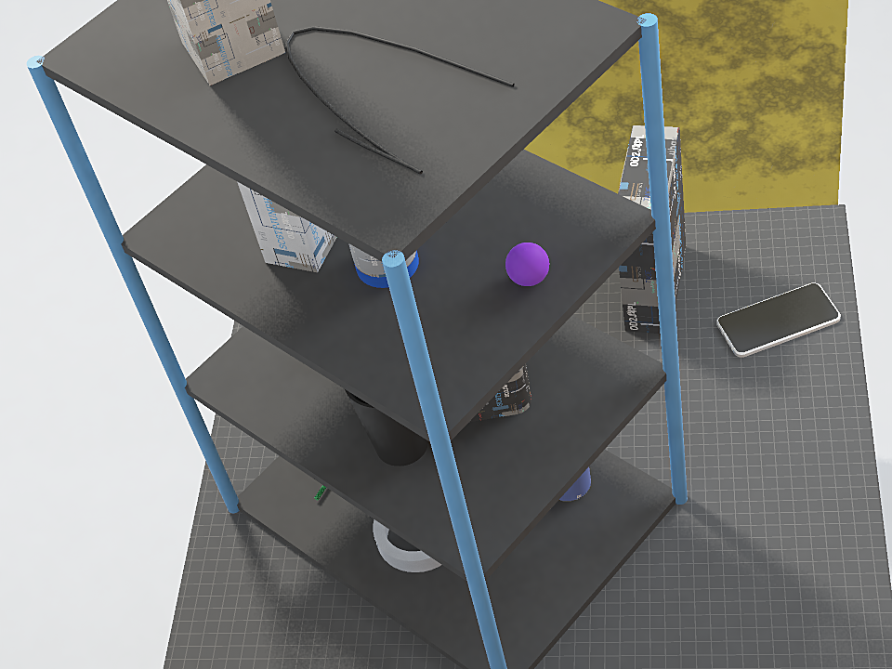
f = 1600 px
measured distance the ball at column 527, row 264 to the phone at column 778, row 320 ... 65 cm
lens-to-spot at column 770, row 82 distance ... 217 cm
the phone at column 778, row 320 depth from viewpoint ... 199 cm
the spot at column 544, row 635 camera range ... 175 cm
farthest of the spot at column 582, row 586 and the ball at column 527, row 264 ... the spot at column 582, row 586
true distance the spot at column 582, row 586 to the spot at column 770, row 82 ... 79 cm
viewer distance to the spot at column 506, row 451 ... 163 cm
